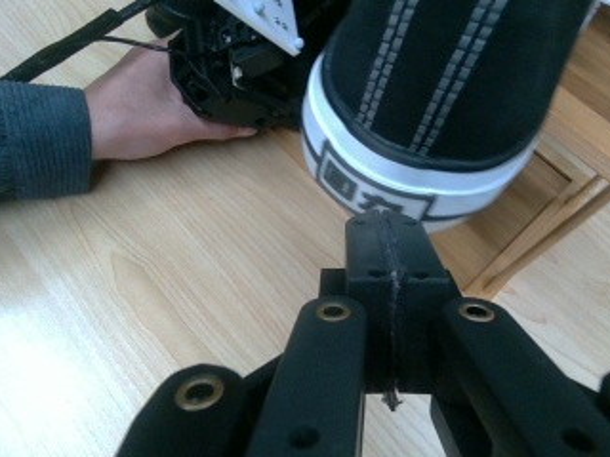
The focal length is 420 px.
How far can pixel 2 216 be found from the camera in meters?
0.332

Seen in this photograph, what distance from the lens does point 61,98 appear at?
290 millimetres

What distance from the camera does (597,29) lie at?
21.4 cm

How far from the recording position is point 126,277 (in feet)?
1.035

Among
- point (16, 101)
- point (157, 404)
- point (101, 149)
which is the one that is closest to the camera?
point (157, 404)

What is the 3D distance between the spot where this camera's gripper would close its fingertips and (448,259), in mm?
254

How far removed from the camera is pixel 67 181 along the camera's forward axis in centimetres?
31.5

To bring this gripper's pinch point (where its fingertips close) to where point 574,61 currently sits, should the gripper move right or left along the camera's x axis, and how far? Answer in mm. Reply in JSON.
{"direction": "right", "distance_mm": 118}

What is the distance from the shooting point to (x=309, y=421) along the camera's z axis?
0.050m

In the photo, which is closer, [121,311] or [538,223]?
[121,311]

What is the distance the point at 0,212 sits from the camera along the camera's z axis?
0.333 m

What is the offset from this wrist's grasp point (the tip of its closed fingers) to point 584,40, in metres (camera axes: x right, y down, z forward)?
(0.130, -0.106, 0.096)

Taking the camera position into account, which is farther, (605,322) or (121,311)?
(605,322)

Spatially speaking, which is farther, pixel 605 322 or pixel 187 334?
pixel 605 322

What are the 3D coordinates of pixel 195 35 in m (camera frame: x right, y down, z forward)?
(-0.074, -0.132, 0.288)

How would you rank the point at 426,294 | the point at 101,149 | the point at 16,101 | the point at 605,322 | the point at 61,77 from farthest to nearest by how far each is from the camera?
the point at 61,77 → the point at 605,322 → the point at 101,149 → the point at 16,101 → the point at 426,294

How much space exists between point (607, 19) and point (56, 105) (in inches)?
13.47

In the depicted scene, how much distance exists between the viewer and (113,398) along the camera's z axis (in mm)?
275

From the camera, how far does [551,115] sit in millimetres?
170

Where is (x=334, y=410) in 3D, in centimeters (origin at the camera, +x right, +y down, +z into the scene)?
(0.4, 2.3, 5.2)

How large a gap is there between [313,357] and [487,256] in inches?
12.81

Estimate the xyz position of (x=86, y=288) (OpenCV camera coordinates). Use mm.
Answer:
(-155, 43, 309)

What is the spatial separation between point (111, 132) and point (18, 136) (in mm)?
53

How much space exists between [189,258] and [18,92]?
6.04 inches

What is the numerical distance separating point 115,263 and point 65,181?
6.9cm

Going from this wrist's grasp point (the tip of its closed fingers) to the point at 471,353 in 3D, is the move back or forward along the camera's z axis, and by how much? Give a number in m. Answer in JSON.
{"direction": "back", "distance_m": 0.051}

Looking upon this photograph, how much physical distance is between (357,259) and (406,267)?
11mm
